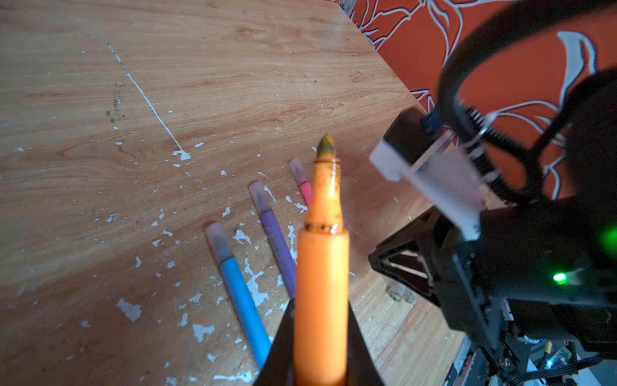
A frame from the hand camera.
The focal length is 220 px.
What is the true 3D distance from the spot at pixel <81, 230> to the spot at pixel <354, 293>?
[a] 25.8 centimeters
[b] 13.4 centimeters

[a] 25.8 centimeters

How far does the spot at pixel <81, 230> lie from the point of view of this shot?
[a] 7.1 centimeters
[b] 11.2 centimeters
[c] 17.5 centimeters

[c] 17.5 centimeters

How far is the spot at pixel <241, 99> from the spot at pixel <190, 165>?
[a] 18.6 centimeters
[b] 12.4 centimeters

[b] 12.4 centimeters

Find the distance between the spot at pixel <125, 170> and the spot at pixel <447, 157>.
[a] 10.8 centimeters
[b] 17.5 centimeters
[c] 28.4 centimeters

[c] 28.4 centimeters

Order the spot at pixel <447, 157> and the spot at pixel <125, 170> by distance to the camera: which is closest?
[a] the spot at pixel <447, 157>
[b] the spot at pixel <125, 170>

[a] the spot at pixel <447, 157>

Estimate the distance between the camera and the spot at pixel <121, 238>.
[a] 33.6 centimeters
[b] 61.7 centimeters
[c] 18.3 centimeters

[c] 18.3 centimeters

